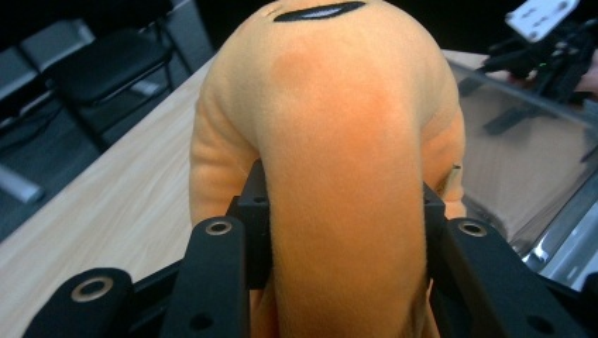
Operator: How far off is the plush toy near (339, 141) from the spot at (127, 323)? Report lengths in centimetres. Number only.
Robot: 5.6
Operator: Give an estimate of the distance between the spot at (282, 117) and the spot at (250, 233). Report lengths in centimetres. Number only.
Robot: 3.0
Operator: What distance separates the plush toy near (339, 141) from the camera? Report lengths in centimetres. Number only.
Robot: 6.9
Operator: The spot at (81, 49) is how far from the spot at (404, 324)? Report lengths in centimetres. Number only.
Robot: 150.3
Operator: Is the distance from the camera to the spot at (81, 49) greater than the distance to the spot at (529, 285)? Write 1 for yes and 0 for no.
Robot: 1
Operator: How far back from the lens is the spot at (250, 233)? Report lengths in centimetres. Number only.
Robot: 7.8
